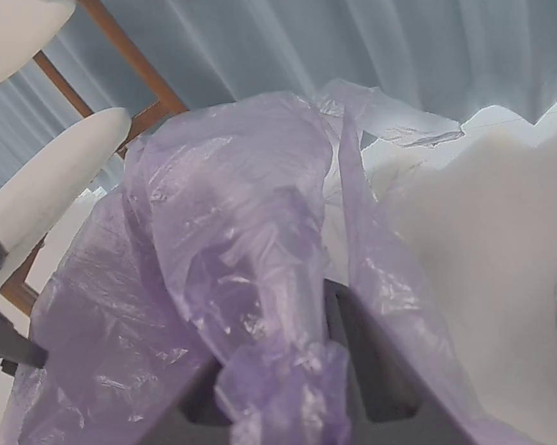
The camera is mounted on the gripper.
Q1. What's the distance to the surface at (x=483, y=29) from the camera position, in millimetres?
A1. 462 millimetres

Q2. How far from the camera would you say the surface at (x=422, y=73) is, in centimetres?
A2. 51.9 centimetres

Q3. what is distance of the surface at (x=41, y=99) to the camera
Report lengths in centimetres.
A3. 101.1 centimetres

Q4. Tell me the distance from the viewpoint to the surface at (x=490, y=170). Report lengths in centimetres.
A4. 56.4 centimetres

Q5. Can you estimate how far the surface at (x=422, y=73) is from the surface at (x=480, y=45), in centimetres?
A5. 13.9 centimetres

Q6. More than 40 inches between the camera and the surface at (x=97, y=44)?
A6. no

